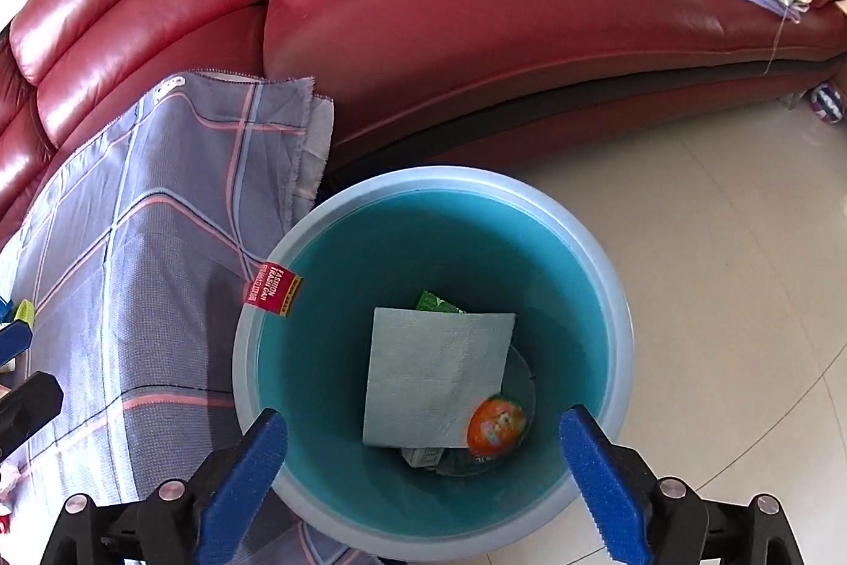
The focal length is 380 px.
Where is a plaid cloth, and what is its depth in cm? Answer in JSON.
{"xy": [140, 259], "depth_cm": 19.4}
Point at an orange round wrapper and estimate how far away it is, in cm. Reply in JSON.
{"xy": [496, 426], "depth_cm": 32.4}
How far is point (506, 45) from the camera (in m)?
0.35
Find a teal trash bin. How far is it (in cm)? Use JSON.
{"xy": [609, 315], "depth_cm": 18.5}
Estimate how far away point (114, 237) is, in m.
0.21
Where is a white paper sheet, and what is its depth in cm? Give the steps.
Position in the image: (430, 377)
Opposite edges: (367, 377), (502, 383)
Apparent size = √((502 − 367)² + (383 − 377)²) = 135 px
Physical size ≈ 11.8 cm
Distance = focal length × physical size ÷ apparent size = 380 × 11.8 ÷ 135 = 33.2 cm
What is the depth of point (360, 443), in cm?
32.1
